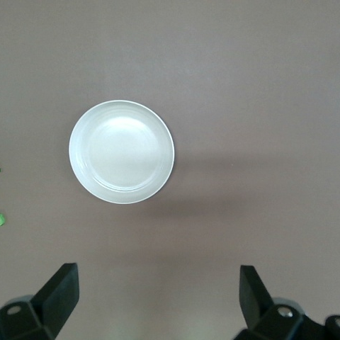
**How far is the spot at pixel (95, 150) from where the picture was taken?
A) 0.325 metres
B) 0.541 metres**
B

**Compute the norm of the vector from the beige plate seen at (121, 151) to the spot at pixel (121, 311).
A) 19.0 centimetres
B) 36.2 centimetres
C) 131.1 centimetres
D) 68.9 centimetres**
B

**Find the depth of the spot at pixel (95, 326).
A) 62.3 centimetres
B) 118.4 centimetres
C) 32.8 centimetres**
A

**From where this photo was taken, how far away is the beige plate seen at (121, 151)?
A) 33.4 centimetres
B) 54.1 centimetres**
B

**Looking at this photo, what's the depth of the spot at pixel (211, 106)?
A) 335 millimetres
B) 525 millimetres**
B

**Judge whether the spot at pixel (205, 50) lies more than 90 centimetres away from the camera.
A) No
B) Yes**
A

